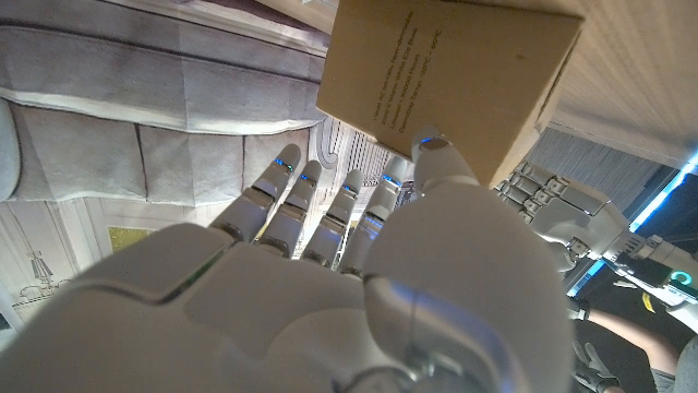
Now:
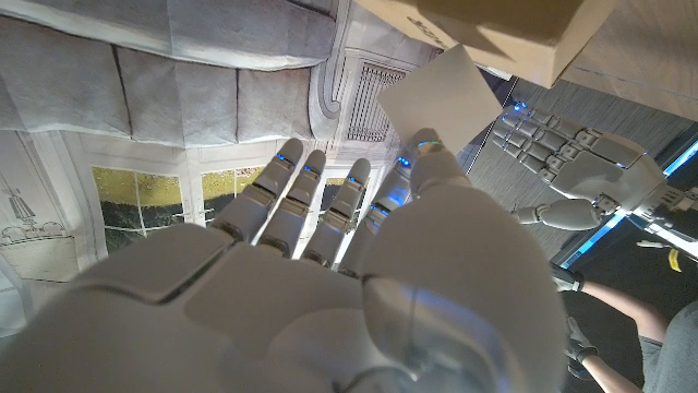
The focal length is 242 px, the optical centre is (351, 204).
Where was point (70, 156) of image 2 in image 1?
[90, 219]
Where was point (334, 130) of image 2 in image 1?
[332, 179]
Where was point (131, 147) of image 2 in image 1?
[146, 208]
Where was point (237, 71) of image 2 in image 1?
[243, 137]
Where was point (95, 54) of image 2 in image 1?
[120, 132]
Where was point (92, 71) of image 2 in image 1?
[116, 146]
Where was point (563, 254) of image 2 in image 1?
[567, 282]
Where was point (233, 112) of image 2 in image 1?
[240, 172]
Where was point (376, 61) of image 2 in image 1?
hidden
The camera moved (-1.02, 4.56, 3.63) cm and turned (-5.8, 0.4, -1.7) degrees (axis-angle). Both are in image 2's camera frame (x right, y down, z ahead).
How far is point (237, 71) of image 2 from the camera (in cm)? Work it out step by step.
Match in image 1: (243, 137)
Lens distortion: small, but non-square pixels can throw off triangulation
Depth ≈ 47.2 cm
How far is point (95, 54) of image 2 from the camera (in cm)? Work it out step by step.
Match in image 1: (120, 132)
Lens distortion: small, but non-square pixels can throw off triangulation
Depth ≈ 39.8 cm
